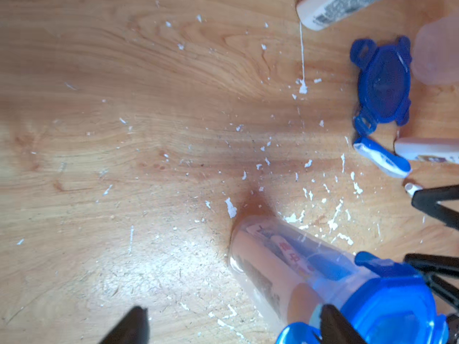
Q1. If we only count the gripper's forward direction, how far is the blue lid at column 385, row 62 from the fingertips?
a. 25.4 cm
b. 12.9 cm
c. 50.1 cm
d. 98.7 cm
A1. a.

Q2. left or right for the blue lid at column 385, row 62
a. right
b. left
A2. a.

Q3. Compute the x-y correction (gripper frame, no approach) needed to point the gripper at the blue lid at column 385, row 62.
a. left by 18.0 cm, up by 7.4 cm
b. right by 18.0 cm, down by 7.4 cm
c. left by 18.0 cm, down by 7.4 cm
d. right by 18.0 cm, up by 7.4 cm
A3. d.

